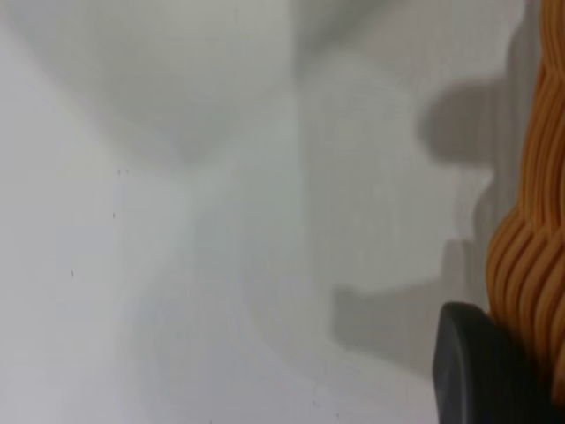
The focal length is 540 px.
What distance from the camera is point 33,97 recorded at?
0.869 feet

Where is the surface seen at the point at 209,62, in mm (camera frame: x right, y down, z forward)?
(-32, -63, 220)

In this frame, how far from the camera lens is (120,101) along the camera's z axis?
24.5 centimetres

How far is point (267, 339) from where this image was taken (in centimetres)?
23.2

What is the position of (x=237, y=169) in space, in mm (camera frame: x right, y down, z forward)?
(-21, -20, 224)

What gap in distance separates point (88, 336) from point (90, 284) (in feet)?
0.088

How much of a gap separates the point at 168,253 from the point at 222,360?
0.180 feet

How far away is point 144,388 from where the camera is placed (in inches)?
10.40

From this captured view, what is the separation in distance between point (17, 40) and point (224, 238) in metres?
0.143

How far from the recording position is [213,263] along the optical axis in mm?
238

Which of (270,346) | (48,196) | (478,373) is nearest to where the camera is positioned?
(478,373)

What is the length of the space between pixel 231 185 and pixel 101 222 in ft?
0.245

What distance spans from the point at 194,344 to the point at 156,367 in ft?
0.084

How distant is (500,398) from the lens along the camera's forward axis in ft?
0.289

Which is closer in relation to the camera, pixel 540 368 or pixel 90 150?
pixel 540 368

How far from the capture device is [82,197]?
0.859 ft

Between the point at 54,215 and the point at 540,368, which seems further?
the point at 54,215

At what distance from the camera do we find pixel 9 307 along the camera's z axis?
0.964 ft

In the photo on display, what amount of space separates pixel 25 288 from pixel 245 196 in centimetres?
14.3

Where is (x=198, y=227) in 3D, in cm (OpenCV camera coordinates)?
(-4.0, 0.4, 23.9)

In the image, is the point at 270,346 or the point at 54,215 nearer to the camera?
the point at 270,346

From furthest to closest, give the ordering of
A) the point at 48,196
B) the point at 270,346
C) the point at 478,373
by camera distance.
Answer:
1. the point at 48,196
2. the point at 270,346
3. the point at 478,373

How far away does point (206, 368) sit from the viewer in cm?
24.8
